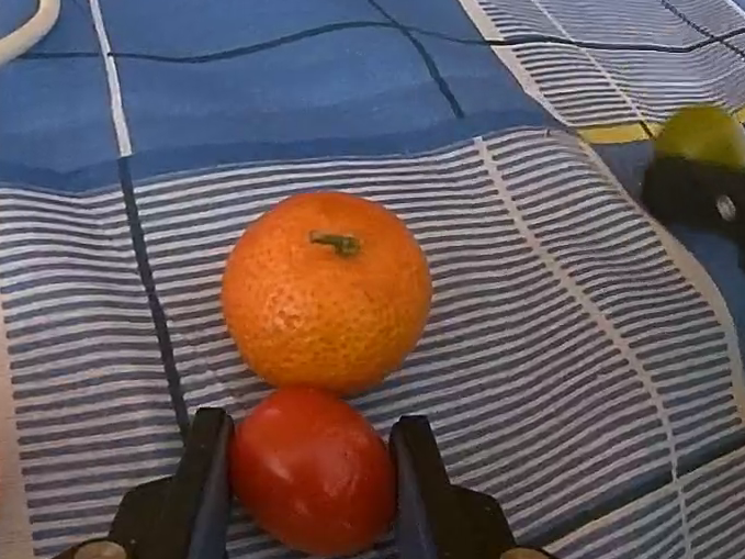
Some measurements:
Prompt: If a crop box centered on the green tomato located at (707,136) were slid until it was centered on the red tomato located at (312,471), would it slide right or left?
Response: Left.

Prompt: If objects are stored in an array ordered by image column, with index 0 at the left, which gets the last index: the green tomato located at (707,136) or the red tomato located at (312,471)?
Response: The green tomato.

Prompt: Rotating the picture 90 degrees counterclockwise, which would sit farther left, the red tomato located at (312,471) or the green tomato located at (707,136)?
Response: The green tomato.

Prompt: If the red tomato located at (312,471) is ranked as more distant from the camera than the green tomato located at (707,136), is that ranking wrong or correct?
Response: Wrong.

Prompt: Should the photographer's focus distance for the mandarin located at (328,290) be set farther or nearer compared with that for the green tomato located at (707,136)?
Response: Nearer.

